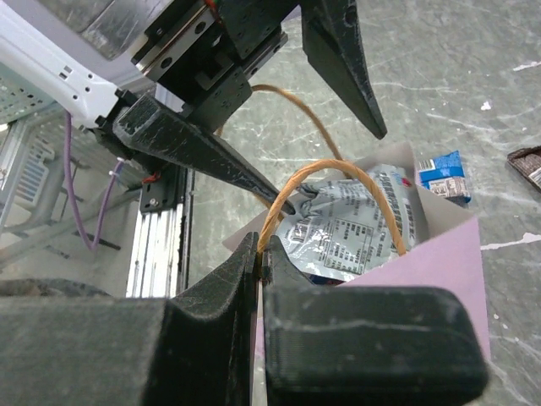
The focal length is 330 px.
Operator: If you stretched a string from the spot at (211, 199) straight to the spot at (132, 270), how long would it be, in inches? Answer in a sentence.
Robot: Between the spot at (211, 199) and the spot at (132, 270), the distance is 6.5 inches.
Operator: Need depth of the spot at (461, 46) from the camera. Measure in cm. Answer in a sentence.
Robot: The distance from the camera to the spot at (461, 46) is 47.4 centimetres.
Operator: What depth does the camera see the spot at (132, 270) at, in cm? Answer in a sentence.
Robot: The distance from the camera to the spot at (132, 270) is 51.4 centimetres.
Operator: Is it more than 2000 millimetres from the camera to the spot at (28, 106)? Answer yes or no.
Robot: No
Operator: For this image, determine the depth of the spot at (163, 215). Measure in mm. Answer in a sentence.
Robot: In this image, the depth of the spot at (163, 215) is roughly 540 millimetres.
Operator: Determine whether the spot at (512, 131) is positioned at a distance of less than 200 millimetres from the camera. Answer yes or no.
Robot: No
